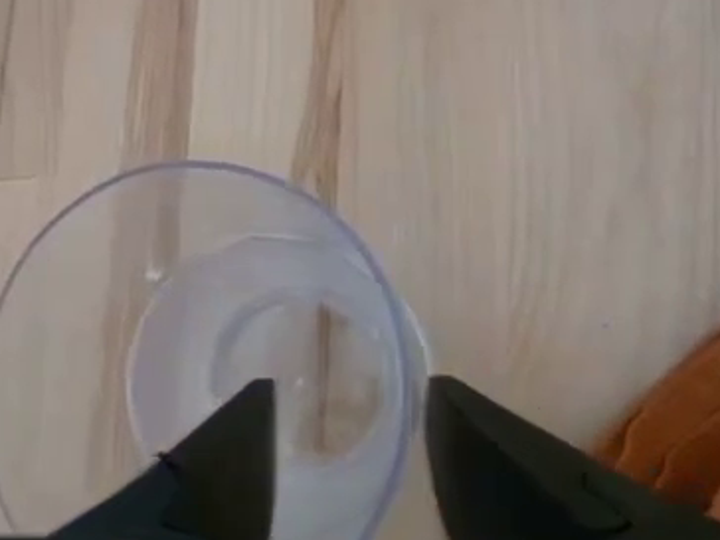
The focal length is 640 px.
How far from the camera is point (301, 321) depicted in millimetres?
177

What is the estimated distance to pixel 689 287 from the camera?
162mm

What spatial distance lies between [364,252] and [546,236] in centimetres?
4.7

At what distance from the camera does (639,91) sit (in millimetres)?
171

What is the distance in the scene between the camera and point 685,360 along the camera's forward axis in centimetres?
15.9

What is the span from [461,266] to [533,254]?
18 millimetres

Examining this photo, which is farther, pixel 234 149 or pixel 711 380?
pixel 234 149

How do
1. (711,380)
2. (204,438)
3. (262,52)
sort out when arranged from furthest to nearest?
(262,52)
(711,380)
(204,438)

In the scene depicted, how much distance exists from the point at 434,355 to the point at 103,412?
0.329 ft

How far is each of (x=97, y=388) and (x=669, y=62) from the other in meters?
0.181

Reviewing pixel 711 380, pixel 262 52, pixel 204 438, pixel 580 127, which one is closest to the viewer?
pixel 204 438

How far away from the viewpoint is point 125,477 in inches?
7.15

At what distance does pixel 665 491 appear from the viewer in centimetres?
14.8

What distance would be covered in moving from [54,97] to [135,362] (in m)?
0.095

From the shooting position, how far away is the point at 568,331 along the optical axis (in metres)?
0.166

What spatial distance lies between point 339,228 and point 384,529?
8.1 centimetres

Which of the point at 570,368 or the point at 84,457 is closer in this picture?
the point at 570,368

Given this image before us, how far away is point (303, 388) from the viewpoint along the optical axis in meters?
0.175

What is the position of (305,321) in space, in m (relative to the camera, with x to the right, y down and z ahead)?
(-0.016, 0.014, 0.177)

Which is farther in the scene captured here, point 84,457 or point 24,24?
point 24,24

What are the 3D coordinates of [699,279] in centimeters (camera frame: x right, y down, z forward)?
(8.0, 0.3, 16.2)

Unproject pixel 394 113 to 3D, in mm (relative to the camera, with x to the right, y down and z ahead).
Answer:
(9, -44, 183)

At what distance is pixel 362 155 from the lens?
7.18 inches
